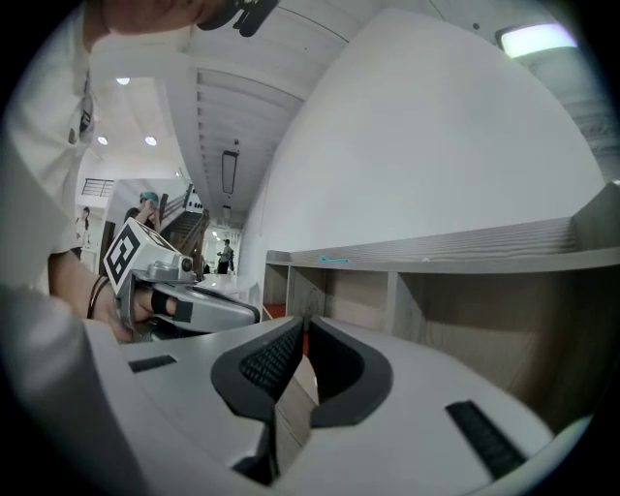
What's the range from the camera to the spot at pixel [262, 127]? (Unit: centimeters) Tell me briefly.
153 centimeters or so.
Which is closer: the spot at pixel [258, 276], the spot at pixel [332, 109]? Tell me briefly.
The spot at pixel [332, 109].
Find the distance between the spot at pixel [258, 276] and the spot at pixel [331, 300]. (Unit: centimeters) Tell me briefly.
About 125 centimeters.
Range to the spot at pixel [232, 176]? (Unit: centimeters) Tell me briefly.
201 centimeters.
